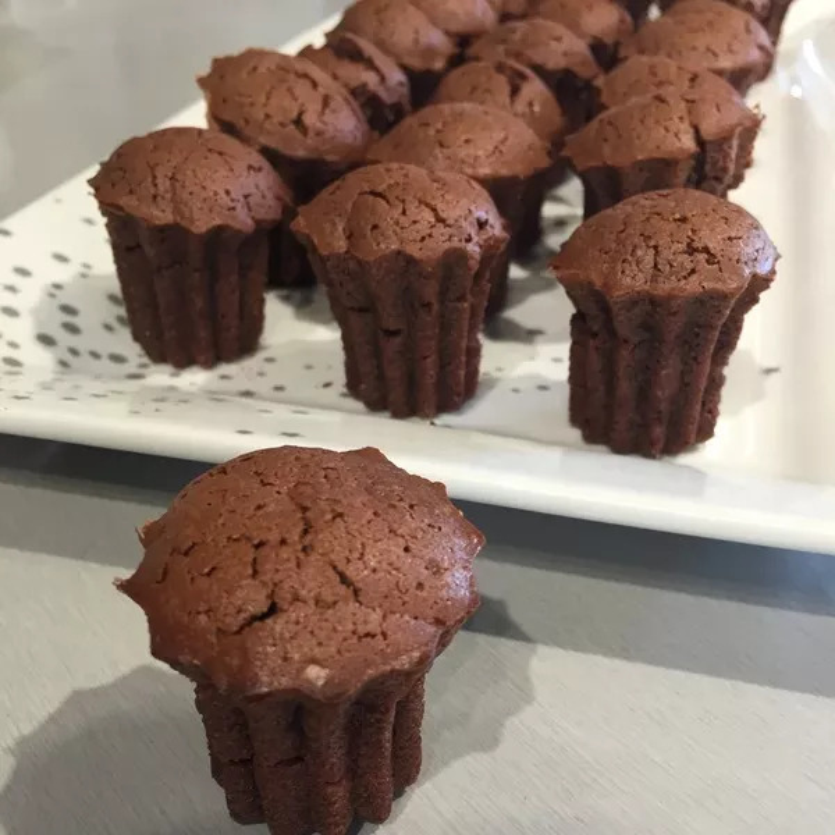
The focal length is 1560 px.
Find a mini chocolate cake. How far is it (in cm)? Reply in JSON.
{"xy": [660, 315], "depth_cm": 27.3}
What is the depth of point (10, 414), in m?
0.267
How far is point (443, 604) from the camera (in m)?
0.204
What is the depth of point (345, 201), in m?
0.290
